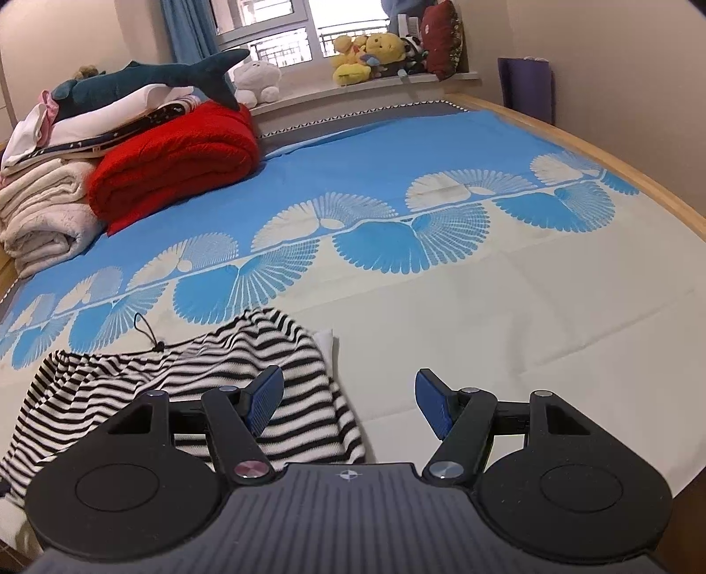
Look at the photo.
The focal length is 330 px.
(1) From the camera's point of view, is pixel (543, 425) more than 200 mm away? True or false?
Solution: false
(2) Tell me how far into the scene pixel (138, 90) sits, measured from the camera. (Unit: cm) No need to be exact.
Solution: roughly 74 cm
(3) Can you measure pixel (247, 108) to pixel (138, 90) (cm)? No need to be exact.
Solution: roughly 52 cm
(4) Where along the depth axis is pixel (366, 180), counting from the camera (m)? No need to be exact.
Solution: roughly 0.70 m
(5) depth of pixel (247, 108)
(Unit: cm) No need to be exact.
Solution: roughly 117 cm
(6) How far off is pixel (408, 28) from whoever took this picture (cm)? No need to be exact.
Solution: roughly 134 cm
